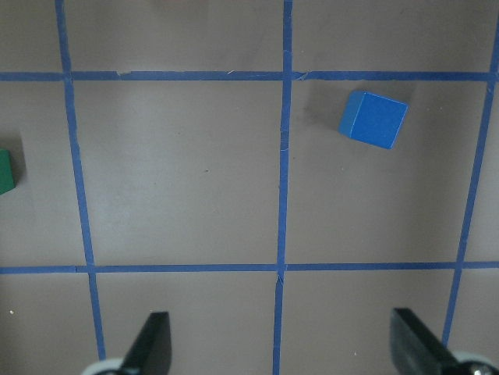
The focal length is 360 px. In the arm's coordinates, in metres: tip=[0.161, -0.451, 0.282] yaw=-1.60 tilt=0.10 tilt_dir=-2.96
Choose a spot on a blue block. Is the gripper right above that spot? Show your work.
Blue block: pixel (373, 117)
Going straight down, the gripper lands at: (255, 185)
Error right in the picture ≈ 0.120 m
Error up in the picture ≈ 0.079 m
Picture right, in the arm's axes = (cos(yaw), sin(yaw)) = (cos(-1.60), sin(-1.60)) = (-0.029, -1.000)
Picture up, in the arm's axes = (-sin(yaw), cos(yaw)) = (1.000, -0.029)
Move = error right × picture right + error up × picture up = 0.120 × (-0.029, -1.000) + 0.079 × (1.000, -0.029) = (0.076, -0.122) m
Target = tip + move = (0.161, -0.451) + (0.076, -0.122) = (0.237, -0.573) m
Length of the move = √(0.076² + (-0.122)²) = 0.144 m
Lined up (within 0.02 m)? 0.144 ≥ 0.02, so no
